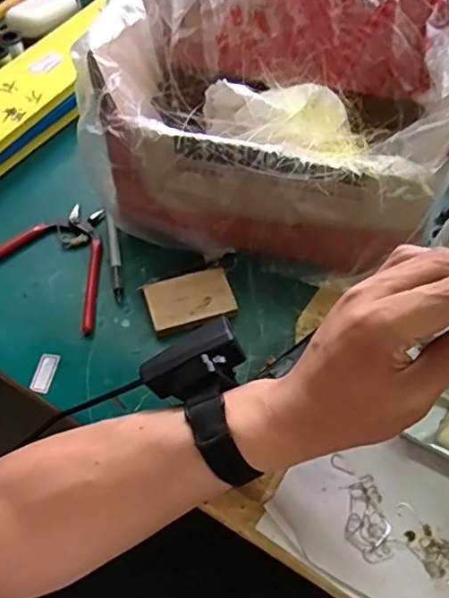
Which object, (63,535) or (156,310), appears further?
(156,310)

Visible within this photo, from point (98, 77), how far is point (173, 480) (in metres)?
0.287

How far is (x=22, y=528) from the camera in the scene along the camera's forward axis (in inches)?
12.91

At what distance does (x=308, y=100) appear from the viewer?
19.51 inches

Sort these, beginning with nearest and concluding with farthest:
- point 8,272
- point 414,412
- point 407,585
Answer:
point 414,412
point 407,585
point 8,272

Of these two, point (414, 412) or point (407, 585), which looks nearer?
point (414, 412)

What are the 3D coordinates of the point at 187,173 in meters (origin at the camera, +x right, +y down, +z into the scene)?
(-0.029, -0.098, 0.444)

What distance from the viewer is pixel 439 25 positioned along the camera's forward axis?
1.519ft

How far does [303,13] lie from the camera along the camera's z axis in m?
0.481

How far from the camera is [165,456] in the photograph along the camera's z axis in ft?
1.099

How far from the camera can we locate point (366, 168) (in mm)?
411

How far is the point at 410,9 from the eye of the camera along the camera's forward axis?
0.466 m

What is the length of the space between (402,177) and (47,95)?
0.381 m

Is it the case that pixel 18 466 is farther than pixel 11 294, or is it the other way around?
pixel 11 294

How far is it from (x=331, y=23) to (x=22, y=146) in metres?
0.319

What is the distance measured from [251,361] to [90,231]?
19.9 cm

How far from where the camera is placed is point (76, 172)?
22.72 inches

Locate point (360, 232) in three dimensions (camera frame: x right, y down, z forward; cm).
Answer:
(10.9, -5.2, 44.3)

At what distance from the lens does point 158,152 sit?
0.432 meters

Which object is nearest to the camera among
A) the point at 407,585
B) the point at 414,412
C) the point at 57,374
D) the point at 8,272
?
the point at 414,412

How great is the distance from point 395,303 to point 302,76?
28.3cm

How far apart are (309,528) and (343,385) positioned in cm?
13.2

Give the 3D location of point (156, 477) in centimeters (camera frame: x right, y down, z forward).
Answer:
(-4.2, 11.0, 33.4)
